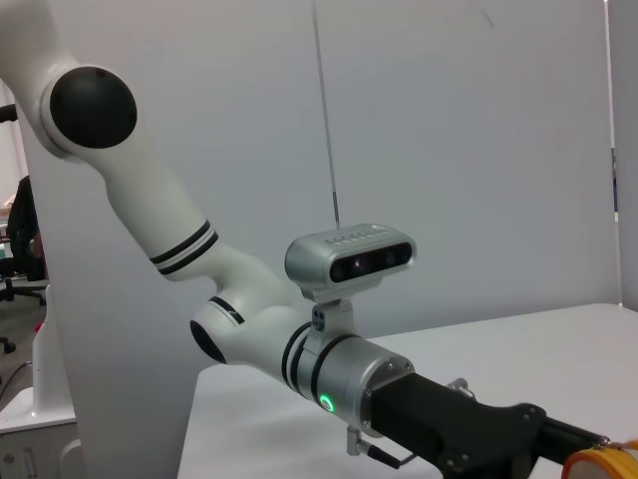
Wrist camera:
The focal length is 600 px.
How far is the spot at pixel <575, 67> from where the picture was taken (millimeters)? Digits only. 855
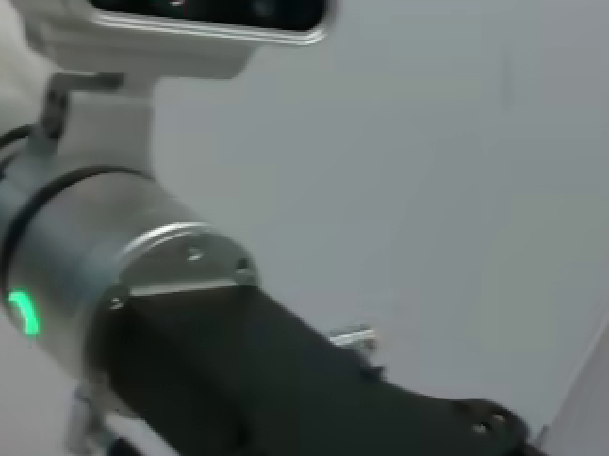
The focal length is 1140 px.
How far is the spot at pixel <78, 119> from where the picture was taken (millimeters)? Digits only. 317
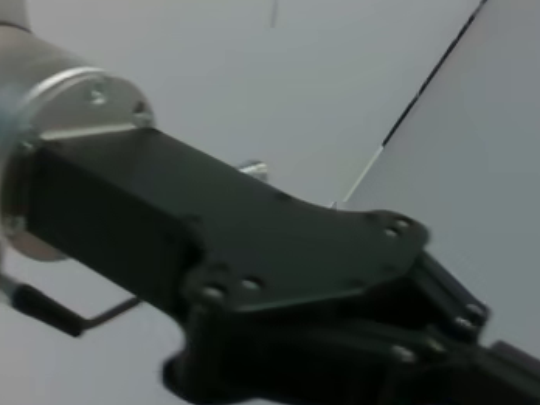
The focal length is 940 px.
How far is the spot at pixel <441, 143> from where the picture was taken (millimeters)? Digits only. 830
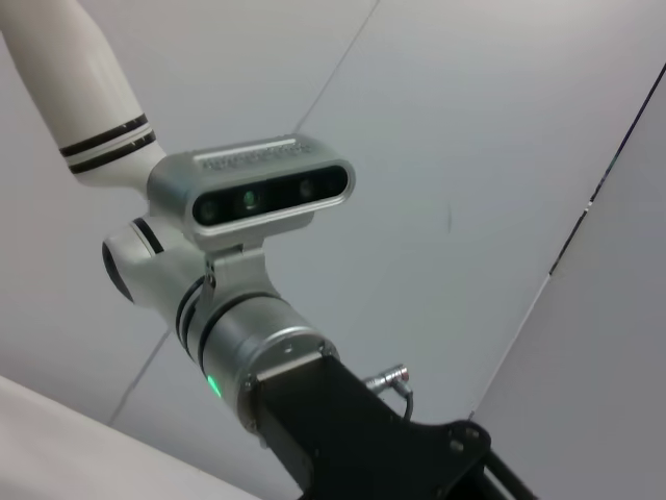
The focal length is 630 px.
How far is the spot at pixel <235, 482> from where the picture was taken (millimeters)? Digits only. 786
